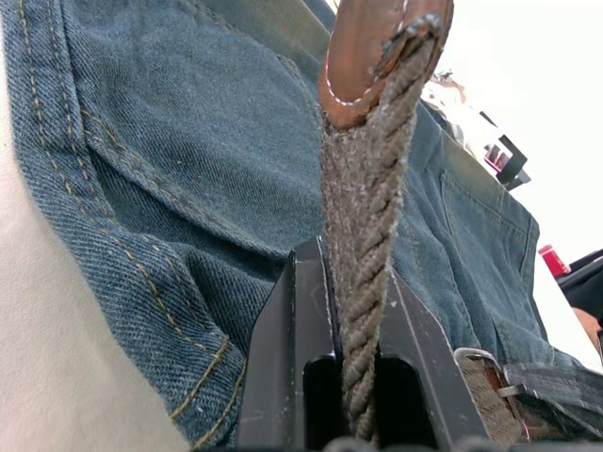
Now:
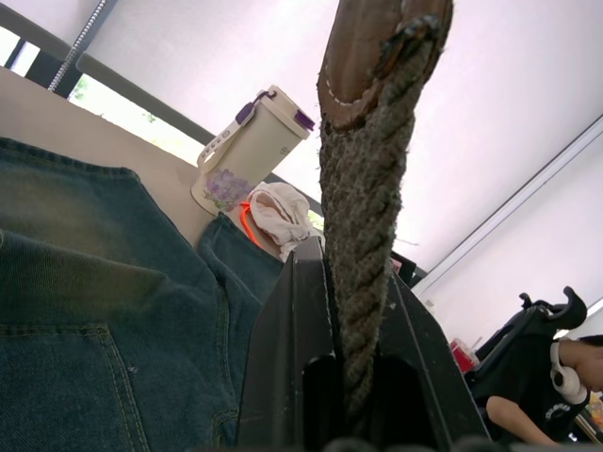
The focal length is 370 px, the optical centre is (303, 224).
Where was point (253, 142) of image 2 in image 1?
out of view
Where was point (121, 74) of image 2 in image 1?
out of view
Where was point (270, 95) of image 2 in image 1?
out of view
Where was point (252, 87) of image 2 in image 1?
out of view
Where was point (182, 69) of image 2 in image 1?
out of view
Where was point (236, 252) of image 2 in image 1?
hidden
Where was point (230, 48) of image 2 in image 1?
out of view
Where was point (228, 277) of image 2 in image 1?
hidden
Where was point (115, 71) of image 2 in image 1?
out of view
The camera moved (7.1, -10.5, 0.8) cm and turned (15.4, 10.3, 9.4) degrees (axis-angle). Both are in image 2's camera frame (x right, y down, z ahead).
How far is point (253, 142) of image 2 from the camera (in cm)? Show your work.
Same point in image 1: out of view, so can't triangulate
Estimated depth ≈ 48.2 cm
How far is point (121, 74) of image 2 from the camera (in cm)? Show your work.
Same point in image 1: out of view, so can't triangulate
Estimated depth ≈ 62.4 cm
